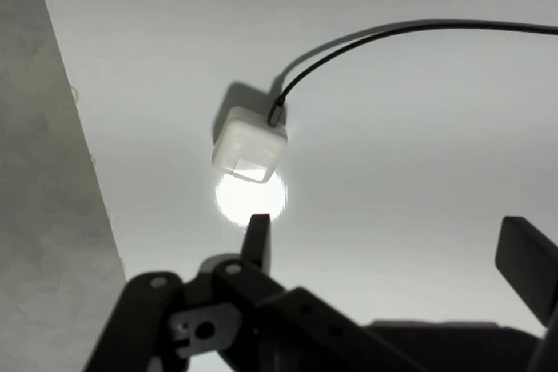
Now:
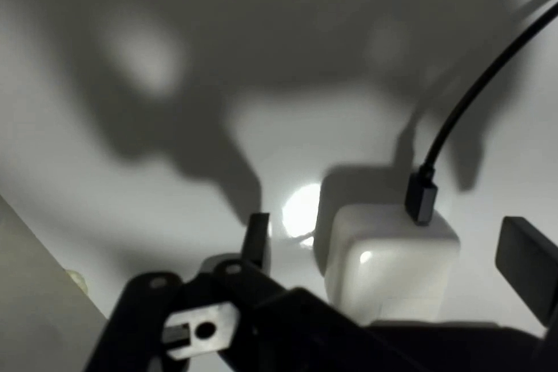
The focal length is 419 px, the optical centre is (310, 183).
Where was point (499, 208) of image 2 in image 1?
[322, 141]
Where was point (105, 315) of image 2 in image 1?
[77, 127]
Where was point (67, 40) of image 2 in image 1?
out of view
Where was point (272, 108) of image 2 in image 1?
[212, 38]
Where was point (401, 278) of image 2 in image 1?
[251, 147]
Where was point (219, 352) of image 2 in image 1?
on the gripper
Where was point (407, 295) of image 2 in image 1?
[252, 158]
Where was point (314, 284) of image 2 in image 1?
[207, 151]
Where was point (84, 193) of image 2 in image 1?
[94, 48]
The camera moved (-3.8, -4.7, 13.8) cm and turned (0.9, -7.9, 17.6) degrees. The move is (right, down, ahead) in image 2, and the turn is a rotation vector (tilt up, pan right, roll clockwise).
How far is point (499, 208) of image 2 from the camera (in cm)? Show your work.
In image 1: (322, 141)
Lens distortion: small
With the camera's turn undone = (322, 141) rotated by (-0.9, 7.9, -17.6) degrees = (367, 137)
Disparity in x = 367 − 499 = -132 px
Pixels from centre = 367 − 310 = 57 px
Depth = (focal length × move right − pixels from centre × move ahead) / disparity = (419 × (-3.8) − 57 × 13.8) / (-132) = (-1592.2 − 786.6) / (-132) = -2378.8 / (-132) = 18.0 cm
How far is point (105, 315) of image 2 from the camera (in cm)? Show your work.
In image 1: (77, 127)
Lens distortion: small
With the camera's turn undone = (77, 127) rotated by (-0.9, 7.9, -17.6) degrees = (143, 197)
Disparity in y = 197 − 315 = -118 px
Pixels from centre = 197 − 183 = 14 px
Depth = (focal length × move down − pixels from centre × move ahead) / disparity = (419 × (-4.7) − 14 × 13.8) / (-118) = (-1969.3 − 193.2) / (-118) = -2162.5 / (-118) = 18.3 cm
